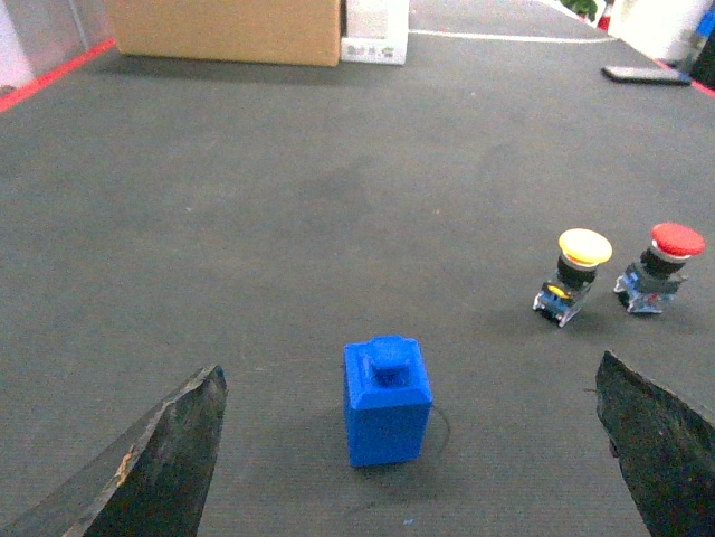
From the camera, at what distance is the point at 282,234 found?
0.488m

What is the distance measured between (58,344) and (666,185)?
72.8cm

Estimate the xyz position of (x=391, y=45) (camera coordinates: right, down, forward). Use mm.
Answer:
(49, -493, 953)

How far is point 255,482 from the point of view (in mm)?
284

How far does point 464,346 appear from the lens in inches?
14.70

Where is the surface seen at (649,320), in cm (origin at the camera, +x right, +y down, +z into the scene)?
(25.1, 3.8, 40.3)

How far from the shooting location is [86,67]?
0.882 meters

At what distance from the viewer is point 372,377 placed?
25.5 centimetres

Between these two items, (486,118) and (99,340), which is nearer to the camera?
(99,340)

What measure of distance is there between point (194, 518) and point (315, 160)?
581 millimetres

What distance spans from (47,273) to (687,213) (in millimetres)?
718

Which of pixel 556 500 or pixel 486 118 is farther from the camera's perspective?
pixel 486 118

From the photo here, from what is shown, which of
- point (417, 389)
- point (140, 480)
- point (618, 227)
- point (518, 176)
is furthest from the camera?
point (518, 176)

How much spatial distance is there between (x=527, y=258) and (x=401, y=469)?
26.8 centimetres

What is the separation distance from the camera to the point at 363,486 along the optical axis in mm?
285

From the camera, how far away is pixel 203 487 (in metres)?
0.089

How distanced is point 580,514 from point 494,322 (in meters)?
0.160

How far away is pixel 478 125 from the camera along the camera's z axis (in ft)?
2.454

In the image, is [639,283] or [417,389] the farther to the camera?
[639,283]

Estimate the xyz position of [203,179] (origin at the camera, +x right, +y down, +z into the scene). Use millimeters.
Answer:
(-208, -125, 571)

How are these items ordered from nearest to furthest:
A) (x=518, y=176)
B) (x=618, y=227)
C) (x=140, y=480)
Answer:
(x=140, y=480) → (x=618, y=227) → (x=518, y=176)

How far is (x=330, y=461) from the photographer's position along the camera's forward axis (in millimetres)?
295

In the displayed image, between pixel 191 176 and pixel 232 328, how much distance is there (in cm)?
28.5
